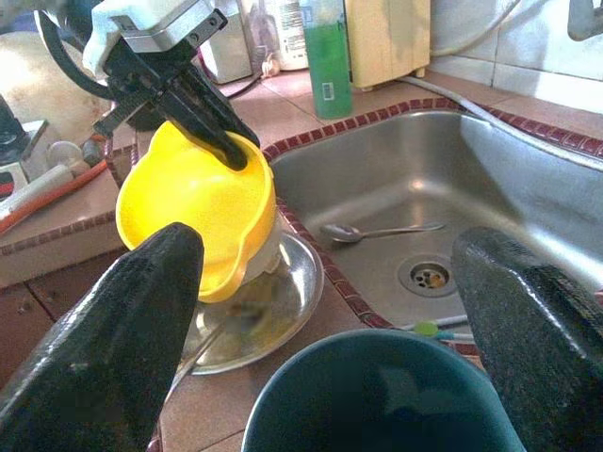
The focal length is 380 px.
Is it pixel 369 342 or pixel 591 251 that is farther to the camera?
pixel 591 251

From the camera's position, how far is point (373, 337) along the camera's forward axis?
0.147 m

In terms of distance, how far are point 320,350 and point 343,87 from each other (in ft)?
1.648

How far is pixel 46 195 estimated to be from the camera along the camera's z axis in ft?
2.511

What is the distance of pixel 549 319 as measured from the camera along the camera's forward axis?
63mm

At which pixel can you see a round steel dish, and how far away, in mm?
(282, 300), 298 mm

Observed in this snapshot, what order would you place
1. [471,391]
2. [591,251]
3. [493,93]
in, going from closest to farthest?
[471,391] → [591,251] → [493,93]

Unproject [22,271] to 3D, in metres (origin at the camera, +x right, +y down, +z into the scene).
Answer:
(-0.518, 0.091, 0.700)

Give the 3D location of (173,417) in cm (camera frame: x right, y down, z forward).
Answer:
(-8.0, 12.2, 23.6)

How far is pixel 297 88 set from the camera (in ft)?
2.527

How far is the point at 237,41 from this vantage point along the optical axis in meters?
0.883

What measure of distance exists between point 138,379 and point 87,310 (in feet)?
0.048

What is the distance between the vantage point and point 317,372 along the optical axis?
151mm

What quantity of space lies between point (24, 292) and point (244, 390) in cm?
70.2

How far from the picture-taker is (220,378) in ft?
0.834

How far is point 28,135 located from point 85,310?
102.1 centimetres

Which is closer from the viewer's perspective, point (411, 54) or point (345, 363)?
point (345, 363)

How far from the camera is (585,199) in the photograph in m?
0.421
